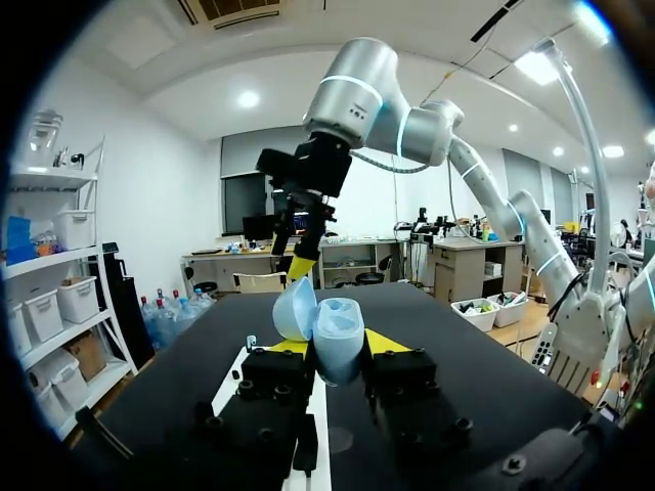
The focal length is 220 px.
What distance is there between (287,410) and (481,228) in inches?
112.19

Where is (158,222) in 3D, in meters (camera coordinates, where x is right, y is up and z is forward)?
(-1.968, 0.301, 1.745)

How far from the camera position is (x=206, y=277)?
2.69 metres

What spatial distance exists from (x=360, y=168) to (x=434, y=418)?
308.0 centimetres

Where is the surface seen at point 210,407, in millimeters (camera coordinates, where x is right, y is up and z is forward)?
(-143, -178, 161)

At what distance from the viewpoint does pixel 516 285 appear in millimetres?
1742

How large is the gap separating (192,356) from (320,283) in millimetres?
2312

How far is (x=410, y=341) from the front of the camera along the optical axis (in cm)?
37.4

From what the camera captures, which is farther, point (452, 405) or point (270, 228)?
point (270, 228)

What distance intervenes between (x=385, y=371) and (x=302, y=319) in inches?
2.19

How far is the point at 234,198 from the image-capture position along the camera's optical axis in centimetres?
295.5

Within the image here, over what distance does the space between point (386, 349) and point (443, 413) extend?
0.168 ft

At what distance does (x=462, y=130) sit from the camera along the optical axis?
2549 mm

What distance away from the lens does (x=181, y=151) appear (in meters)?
2.08

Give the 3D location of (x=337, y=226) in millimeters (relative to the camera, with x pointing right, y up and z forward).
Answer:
(-5, 316, 2913)

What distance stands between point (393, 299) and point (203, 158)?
3413mm

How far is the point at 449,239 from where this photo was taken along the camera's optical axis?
2.17 meters

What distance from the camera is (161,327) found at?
1.22 m

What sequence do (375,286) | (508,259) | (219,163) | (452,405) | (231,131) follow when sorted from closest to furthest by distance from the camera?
(452,405), (375,286), (508,259), (231,131), (219,163)

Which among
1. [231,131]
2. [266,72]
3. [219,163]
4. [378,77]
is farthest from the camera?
[219,163]

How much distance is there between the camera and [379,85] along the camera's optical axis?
0.751 ft

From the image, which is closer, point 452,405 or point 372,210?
point 452,405

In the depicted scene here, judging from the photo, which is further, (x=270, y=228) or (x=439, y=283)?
(x=270, y=228)
